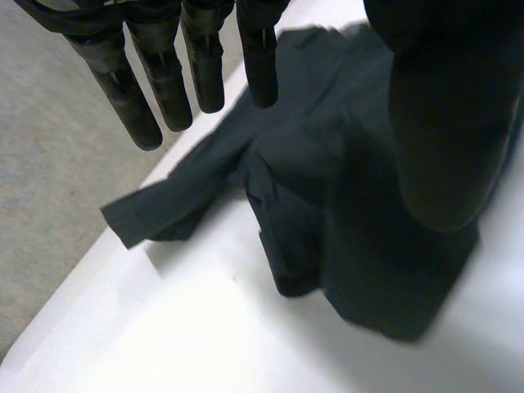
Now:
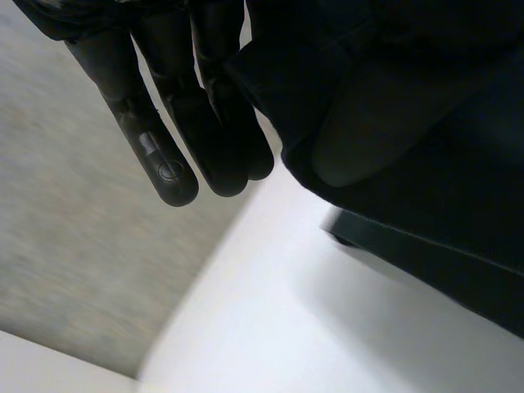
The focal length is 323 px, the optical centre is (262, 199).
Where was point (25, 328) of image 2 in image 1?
out of view
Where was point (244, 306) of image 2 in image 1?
[105, 286]
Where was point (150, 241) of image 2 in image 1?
[25, 232]
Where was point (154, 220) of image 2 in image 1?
[31, 213]
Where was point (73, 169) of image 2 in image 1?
out of view
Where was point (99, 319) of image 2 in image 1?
out of view
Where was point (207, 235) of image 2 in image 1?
[86, 229]
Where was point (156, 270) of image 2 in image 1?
[30, 260]
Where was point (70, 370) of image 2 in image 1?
out of view
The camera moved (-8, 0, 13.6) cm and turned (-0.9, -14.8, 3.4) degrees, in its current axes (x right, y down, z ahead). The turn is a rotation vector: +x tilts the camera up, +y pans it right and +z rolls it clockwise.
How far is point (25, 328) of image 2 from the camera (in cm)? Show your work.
Match in image 1: out of view, so can't triangulate
Depth by eye: about 54.8 cm
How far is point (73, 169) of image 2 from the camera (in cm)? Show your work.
Match in image 1: out of view, so can't triangulate
Depth by eye: about 53.8 cm
